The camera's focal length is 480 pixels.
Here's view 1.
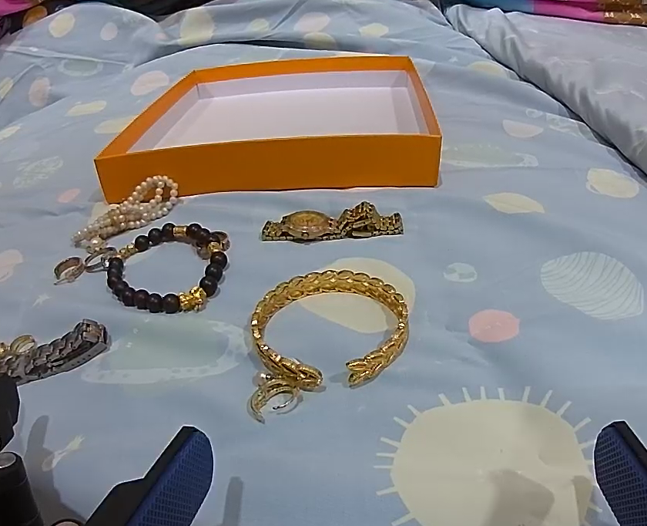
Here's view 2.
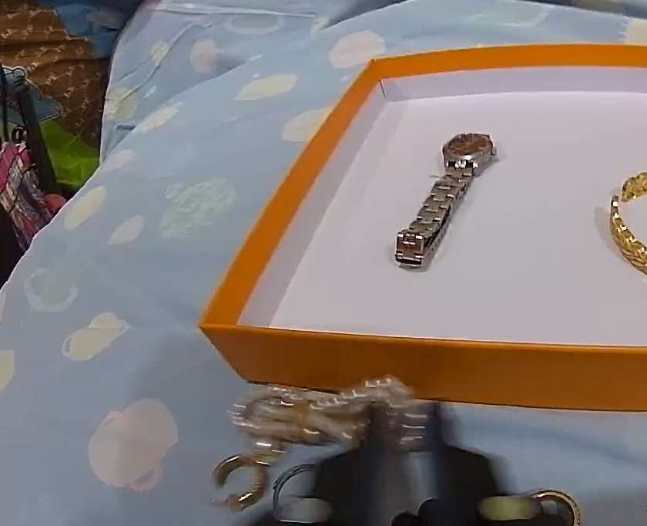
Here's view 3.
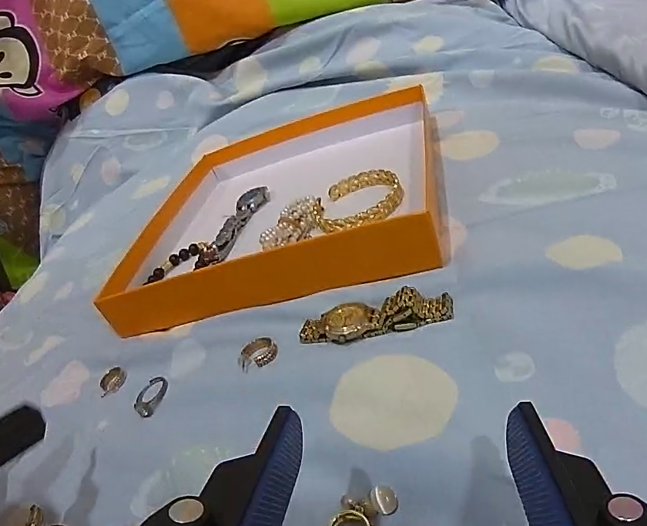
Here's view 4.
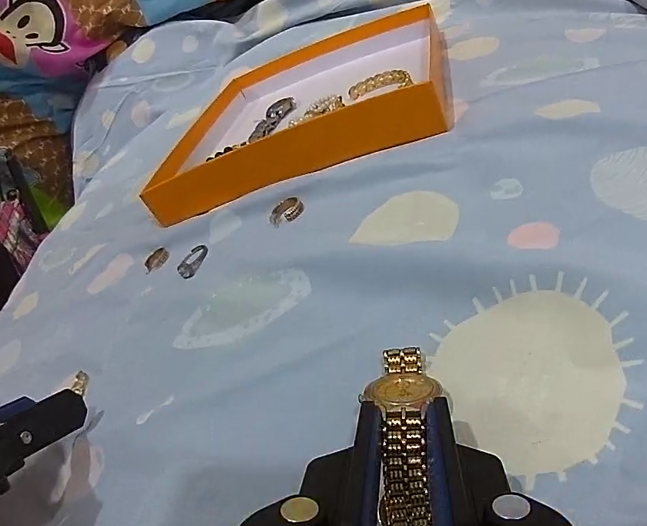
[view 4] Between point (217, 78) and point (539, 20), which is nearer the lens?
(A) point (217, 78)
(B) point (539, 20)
B
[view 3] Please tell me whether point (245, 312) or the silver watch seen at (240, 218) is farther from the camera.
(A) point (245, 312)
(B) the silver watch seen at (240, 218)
B
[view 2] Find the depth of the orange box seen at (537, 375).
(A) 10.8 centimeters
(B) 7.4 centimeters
A
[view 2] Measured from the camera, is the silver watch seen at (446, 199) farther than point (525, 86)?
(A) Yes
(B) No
B
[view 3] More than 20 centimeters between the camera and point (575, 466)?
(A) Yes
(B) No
B
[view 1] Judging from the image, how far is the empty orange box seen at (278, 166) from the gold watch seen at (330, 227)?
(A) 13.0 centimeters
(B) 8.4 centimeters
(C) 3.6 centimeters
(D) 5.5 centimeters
D
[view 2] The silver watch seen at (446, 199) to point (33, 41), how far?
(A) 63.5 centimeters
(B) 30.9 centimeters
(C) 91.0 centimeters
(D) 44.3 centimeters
A
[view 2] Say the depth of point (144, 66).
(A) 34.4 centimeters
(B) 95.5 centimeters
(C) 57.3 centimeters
C
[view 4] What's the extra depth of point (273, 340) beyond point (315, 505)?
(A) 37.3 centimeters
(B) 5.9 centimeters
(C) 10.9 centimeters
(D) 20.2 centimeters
C
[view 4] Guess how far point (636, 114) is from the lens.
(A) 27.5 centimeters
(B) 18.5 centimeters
B
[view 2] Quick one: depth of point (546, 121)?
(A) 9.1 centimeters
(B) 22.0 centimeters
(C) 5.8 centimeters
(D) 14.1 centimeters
B
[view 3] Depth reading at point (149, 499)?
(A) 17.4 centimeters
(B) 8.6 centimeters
A
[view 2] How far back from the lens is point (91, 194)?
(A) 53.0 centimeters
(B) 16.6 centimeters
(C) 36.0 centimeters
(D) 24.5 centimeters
C
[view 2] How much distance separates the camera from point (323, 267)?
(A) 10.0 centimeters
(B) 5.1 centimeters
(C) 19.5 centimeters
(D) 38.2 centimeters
C
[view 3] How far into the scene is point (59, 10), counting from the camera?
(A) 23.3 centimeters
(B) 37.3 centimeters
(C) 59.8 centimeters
C
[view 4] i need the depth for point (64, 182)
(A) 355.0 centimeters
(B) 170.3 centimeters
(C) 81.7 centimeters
C
